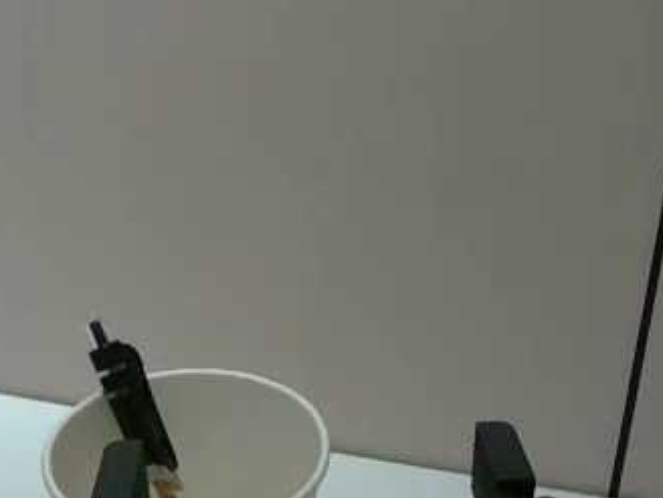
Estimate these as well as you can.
* **the point at (324, 114) camera range (mm):** 357
* **sensor-to-point at (108, 401) distance (mm):** 268
* **the point at (3, 181) distance to camera (mm):** 409
